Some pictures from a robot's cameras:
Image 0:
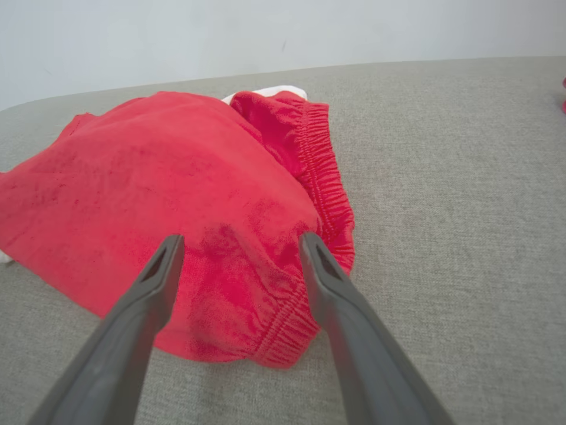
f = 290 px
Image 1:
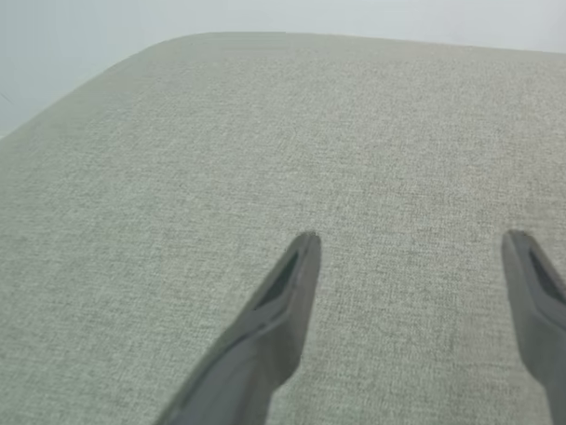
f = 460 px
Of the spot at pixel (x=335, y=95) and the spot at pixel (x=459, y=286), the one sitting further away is the spot at pixel (x=335, y=95).
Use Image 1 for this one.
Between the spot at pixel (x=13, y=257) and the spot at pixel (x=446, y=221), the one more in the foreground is the spot at pixel (x=446, y=221).
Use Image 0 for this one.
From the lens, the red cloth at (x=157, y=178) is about 0.15 m away.
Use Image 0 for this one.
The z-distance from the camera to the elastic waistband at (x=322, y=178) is 0.17 m.
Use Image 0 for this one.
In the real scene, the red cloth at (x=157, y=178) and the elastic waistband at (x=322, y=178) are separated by 0.09 m, point to point.
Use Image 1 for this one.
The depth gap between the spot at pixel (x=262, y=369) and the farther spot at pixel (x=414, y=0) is 0.48 m.
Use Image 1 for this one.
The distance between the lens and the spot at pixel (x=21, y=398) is 0.19 m.
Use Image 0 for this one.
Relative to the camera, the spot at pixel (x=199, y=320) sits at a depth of 0.13 m.
